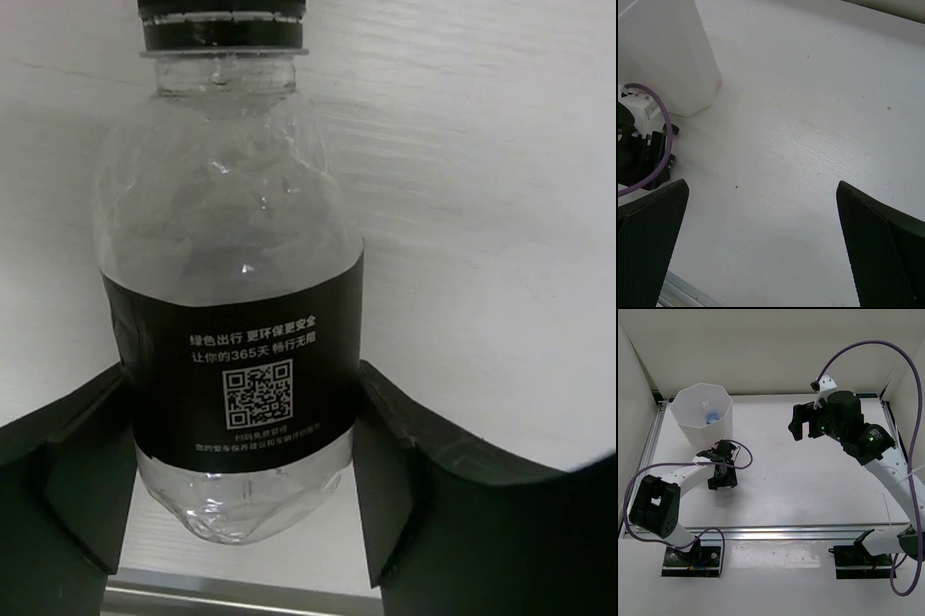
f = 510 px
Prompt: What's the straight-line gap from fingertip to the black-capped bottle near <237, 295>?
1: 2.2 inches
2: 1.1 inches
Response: 1

